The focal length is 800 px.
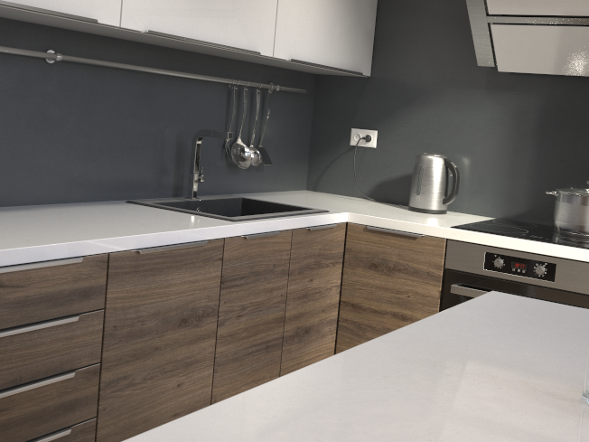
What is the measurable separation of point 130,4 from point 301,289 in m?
1.23

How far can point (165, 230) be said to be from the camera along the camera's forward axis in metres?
2.45

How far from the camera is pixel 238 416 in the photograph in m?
1.03

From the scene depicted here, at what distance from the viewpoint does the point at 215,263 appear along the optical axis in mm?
2650

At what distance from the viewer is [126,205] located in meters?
2.96

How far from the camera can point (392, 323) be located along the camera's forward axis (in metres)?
3.24

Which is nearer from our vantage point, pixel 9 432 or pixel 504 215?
pixel 9 432

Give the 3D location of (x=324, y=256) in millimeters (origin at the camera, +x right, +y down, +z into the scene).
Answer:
(122, 140, 3224)

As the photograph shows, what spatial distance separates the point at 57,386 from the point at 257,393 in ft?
4.00

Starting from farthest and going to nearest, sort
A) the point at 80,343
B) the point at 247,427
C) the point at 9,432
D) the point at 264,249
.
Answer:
the point at 264,249 > the point at 80,343 > the point at 9,432 > the point at 247,427

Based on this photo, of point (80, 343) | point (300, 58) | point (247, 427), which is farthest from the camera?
point (300, 58)

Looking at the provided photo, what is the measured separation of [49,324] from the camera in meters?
2.11

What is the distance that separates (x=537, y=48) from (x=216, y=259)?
1.66m

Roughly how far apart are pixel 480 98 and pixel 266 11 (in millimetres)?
1093

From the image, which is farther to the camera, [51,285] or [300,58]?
[300,58]

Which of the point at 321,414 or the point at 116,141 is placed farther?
the point at 116,141

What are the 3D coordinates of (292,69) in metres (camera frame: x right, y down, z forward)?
(-0.01, -0.73, 3.84)

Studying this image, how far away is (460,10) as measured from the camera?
3616mm

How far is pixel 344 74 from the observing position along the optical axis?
152 inches

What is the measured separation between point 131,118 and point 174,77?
11.1 inches

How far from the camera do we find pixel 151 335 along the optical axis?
2449 mm

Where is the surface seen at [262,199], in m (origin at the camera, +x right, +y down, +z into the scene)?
(-0.14, -0.10, 3.55)

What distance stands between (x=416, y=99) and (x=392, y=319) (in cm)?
112
